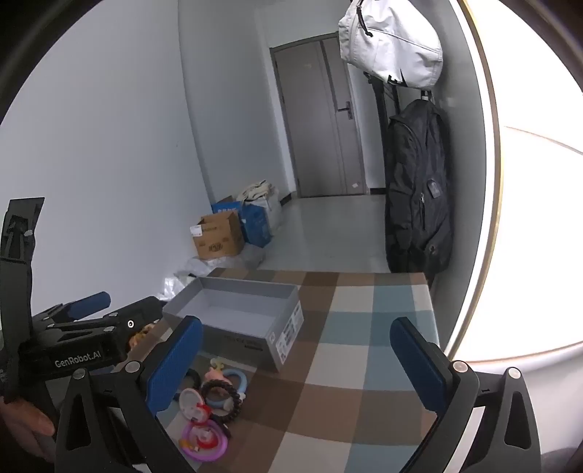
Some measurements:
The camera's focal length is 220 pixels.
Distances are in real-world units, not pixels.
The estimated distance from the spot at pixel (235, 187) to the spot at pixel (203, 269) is 82 centimeters.
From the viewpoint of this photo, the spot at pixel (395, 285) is 34 centimeters away.
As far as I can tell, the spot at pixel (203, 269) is 120 centimeters from the camera.
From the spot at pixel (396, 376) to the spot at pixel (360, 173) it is 247 centimeters.
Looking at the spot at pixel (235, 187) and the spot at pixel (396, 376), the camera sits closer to the spot at pixel (396, 376).
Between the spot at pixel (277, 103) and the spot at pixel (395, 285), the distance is 262 centimeters.
